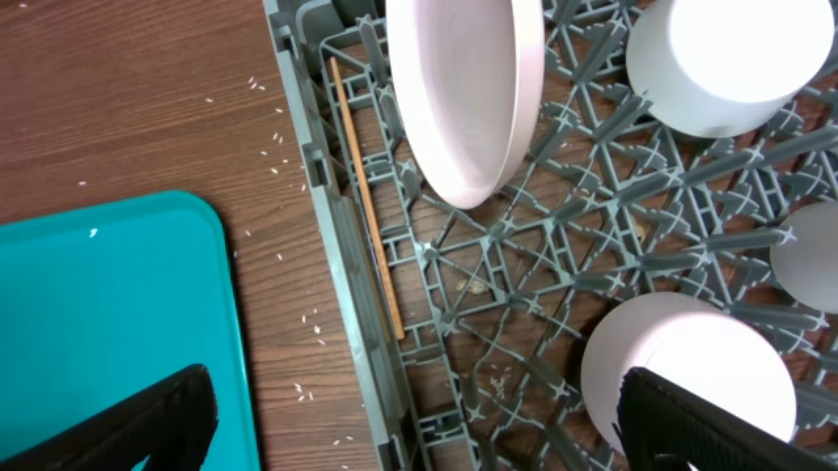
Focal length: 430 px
Calculate the tool-frame translation, excluding approach, that aligns the gripper with the thin wooden stick at pixel (335, 72). In cm, please.
left 6.9cm, up 4.7cm
How much left-right adjustment before the fingers are lined up with the teal tray at pixel (118, 301), in cm?
left 26.5cm
How far laterally do the gripper fingers have to travel to be aligned with the dish rack at pixel (638, 209), in cm?
right 17.4cm
What's the along-axis gap between the gripper tips and the thin wooden stick at pixel (335, 72), in cm?
31.0cm
How far should I advance the hand so its fingertips are level with the dish rack at pixel (638, 209), in cm?
24.0cm
